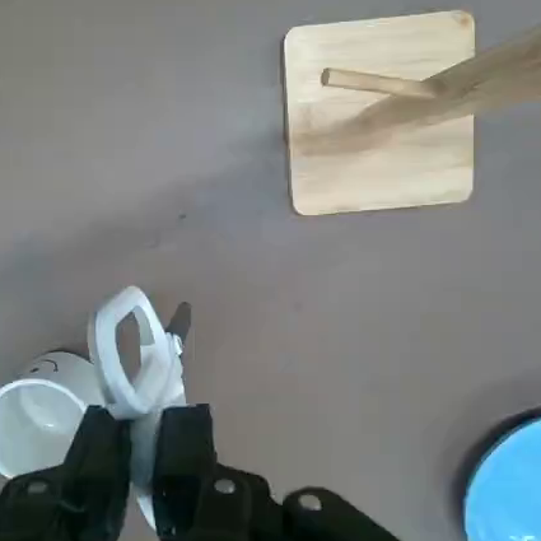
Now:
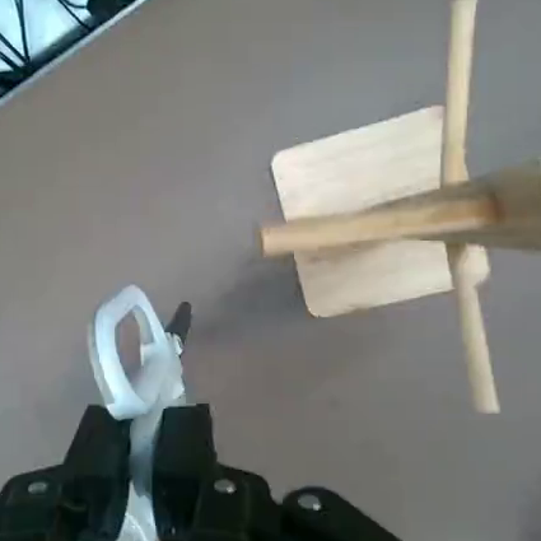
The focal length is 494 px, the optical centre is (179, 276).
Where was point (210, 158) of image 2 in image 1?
[216, 23]
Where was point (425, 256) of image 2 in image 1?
[420, 165]
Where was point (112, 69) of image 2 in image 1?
out of view
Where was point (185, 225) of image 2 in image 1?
[176, 96]
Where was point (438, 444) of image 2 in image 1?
[395, 355]
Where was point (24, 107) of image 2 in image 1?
out of view
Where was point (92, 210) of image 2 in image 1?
[69, 61]
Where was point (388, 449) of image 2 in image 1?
[348, 358]
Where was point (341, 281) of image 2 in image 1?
[335, 180]
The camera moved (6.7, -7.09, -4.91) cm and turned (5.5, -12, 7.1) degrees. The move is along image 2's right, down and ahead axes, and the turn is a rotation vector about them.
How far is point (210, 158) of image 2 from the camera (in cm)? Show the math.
Same point in image 1: (216, 23)
Lens distortion: small
Without the rotation = (216, 23) rotated by (-5.5, 12, -7.1) degrees = (290, 65)
Disparity in y = 65 - 158 = -93 px
Pixels from centre = 65 - 276 = -211 px
Depth = (focal length · move down - pixels from centre · move ahead) / disparity = (494 · (-7.09) - (-211) · (-4.91)) / (-93) = (-3502.46 - 1036.01) / (-93) = -4538.47 / (-93) = 48.8 cm
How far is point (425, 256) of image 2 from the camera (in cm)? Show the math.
Same point in image 1: (420, 165)
Lens distortion: small
Without the rotation = (420, 165) rotated by (-5.5, 12, -7.1) degrees = (542, 164)
Disparity in x = 542 - 425 = 117 px
Pixels from centre = 542 - 179 = 363 px
Depth = (focal length · move right - pixels from centre · move ahead) / disparity = (494 · 6.7 - 363 · (-4.91)) / 117 = (3309.8 - (-1782.33)) / 117 = 5092.13 / 117 = 43.5 cm
